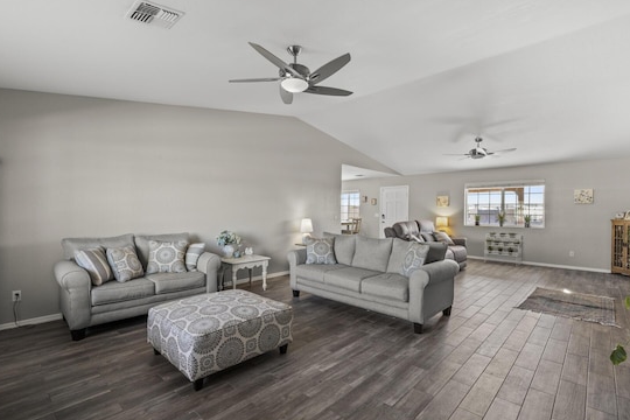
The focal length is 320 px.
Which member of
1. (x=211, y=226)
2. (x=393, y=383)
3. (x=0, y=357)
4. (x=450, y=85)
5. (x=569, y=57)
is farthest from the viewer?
(x=211, y=226)

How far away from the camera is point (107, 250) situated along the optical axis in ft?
12.2

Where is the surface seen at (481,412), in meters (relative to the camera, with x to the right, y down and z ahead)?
(1.07, 1.31, 2.04)

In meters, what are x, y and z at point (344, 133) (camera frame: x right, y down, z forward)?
(0.64, -1.60, 6.78)

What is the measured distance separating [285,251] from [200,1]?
440 centimetres

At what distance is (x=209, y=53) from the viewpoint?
3118 mm

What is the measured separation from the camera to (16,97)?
3.62 meters

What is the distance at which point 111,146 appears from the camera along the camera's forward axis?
13.9ft

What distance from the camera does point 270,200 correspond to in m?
5.87

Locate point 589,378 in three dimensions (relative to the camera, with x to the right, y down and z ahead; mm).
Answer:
(2139, 1313, 2449)

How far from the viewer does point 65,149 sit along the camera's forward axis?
3914 mm

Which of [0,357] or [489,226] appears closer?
[0,357]

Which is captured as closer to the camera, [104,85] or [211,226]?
[104,85]

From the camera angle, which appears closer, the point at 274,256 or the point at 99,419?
the point at 99,419

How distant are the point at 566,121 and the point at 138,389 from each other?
653 centimetres

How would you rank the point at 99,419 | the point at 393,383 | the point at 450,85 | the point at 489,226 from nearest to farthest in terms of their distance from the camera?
1. the point at 99,419
2. the point at 393,383
3. the point at 450,85
4. the point at 489,226

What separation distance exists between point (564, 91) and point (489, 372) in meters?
3.81

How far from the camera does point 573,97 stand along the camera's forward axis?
170 inches

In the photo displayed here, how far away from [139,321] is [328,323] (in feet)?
7.12

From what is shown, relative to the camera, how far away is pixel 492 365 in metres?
2.65

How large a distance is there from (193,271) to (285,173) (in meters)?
2.66

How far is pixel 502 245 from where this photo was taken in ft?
24.8

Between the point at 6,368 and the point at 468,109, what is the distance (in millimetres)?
6130
